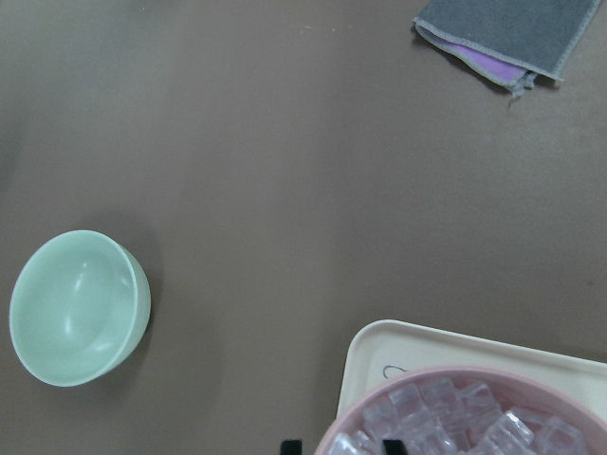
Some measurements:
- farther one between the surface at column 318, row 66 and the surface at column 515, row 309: the surface at column 318, row 66
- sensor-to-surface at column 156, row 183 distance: 457 mm
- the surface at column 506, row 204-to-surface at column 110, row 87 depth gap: 143 mm
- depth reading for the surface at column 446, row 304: 355 mm
